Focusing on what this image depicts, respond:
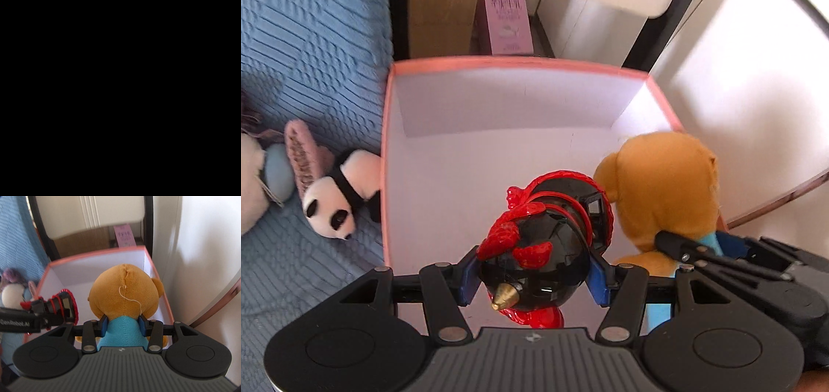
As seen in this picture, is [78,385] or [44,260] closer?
[78,385]

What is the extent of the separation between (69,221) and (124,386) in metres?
0.333

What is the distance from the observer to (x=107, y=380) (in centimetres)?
4.0

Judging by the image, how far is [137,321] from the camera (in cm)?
12.0

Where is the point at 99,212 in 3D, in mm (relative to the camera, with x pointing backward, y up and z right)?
(-217, 218, -59)

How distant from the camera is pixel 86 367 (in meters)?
0.047

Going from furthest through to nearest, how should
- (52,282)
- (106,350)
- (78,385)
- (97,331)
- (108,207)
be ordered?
(52,282) > (108,207) > (97,331) > (106,350) > (78,385)

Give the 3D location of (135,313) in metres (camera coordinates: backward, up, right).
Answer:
(-0.120, -0.016, 0.013)

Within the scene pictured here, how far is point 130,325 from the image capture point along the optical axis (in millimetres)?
108

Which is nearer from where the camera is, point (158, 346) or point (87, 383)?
point (87, 383)

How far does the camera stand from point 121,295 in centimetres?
12.0

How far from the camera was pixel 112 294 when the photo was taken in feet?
0.398

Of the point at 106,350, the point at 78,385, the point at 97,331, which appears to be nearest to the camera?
the point at 78,385

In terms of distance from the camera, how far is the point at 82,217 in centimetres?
21.7

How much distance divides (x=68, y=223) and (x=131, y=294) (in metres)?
0.267

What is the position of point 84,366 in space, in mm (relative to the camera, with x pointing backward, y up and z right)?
(-47, -34, -20)

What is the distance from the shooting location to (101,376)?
4.2 cm

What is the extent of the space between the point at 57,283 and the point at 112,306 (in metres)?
0.285

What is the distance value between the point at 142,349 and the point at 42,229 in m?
0.357

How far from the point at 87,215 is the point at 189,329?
31.3 cm

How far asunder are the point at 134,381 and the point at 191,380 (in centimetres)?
2.8

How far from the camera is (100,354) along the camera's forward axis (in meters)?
0.056

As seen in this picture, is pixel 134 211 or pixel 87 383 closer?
pixel 87 383
